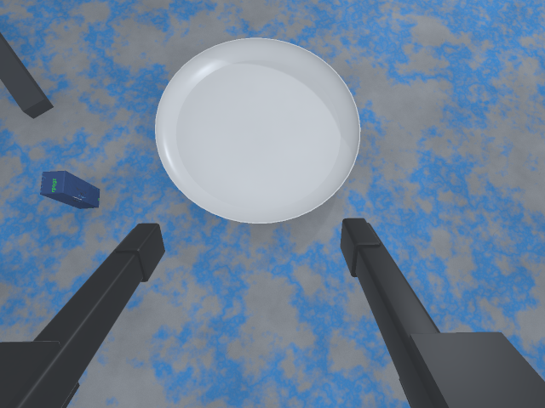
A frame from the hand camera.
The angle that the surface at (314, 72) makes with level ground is 30°.
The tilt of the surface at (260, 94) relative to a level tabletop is 0°.
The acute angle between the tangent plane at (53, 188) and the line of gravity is 88°.
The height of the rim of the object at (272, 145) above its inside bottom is 1.6 centimetres.
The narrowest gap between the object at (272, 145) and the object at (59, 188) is 7.6 centimetres.
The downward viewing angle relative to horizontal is 76°.
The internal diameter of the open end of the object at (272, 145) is 23.1 centimetres.
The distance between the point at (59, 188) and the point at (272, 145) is 21.4 centimetres.
